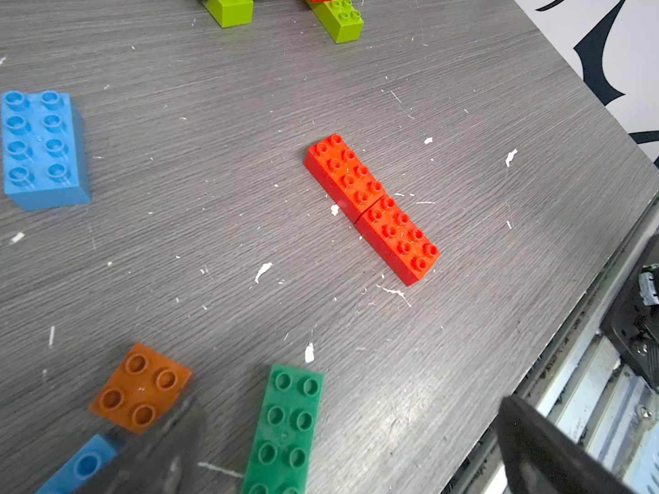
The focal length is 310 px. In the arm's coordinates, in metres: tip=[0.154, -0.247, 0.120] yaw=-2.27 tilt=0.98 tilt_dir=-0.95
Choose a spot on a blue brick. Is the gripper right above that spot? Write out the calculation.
Blue brick: at (41, 123)
Spot straight below the gripper: (290, 412)
Gap right in the image ≈ -0.161 m
Gap up in the image ≈ 0.145 m
Image right, in the arm's axes = (cos(yaw), sin(yaw)) = (cos(-2.27), sin(-2.27)) = (-0.644, -0.765)
Image up, in the arm's axes = (-sin(yaw), cos(yaw)) = (0.765, -0.644)
Move = gap right · image right + gap up · image up = -0.161 · (-0.644, -0.765) + 0.145 · (0.765, -0.644) = (0.215, 0.030) m
New position = tip + move = (0.154, -0.247) + (0.215, 0.030) = (0.369, -0.217) m
Distance to move = √(0.215² + 0.030²) = 0.217 m
Lined up (within 0.02 m)? 0.217 ≥ 0.02, so no
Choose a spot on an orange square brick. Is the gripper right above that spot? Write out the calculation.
Orange square brick: at (145, 385)
Spot straight below the gripper: (290, 412)
Gap right in the image ≈ -0.073 m
Gap up in the image ≈ 0.013 m
Image right, in the arm's axes = (cos(yaw), sin(yaw)) = (cos(-2.27), sin(-2.27)) = (-0.644, -0.765)
Image up, in the arm's axes = (-sin(yaw), cos(yaw)) = (0.765, -0.644)
Move = gap right · image right + gap up · image up = -0.073 · (-0.644, -0.765) + 0.013 · (0.765, -0.644) = (0.057, 0.047) m
New position = tip + move = (0.154, -0.247) + (0.057, 0.047) = (0.211, -0.200) m
Distance to move = √(0.057² + 0.047²) = 0.074 m
Lined up (within 0.02 m)? 0.074 ≥ 0.02, so no
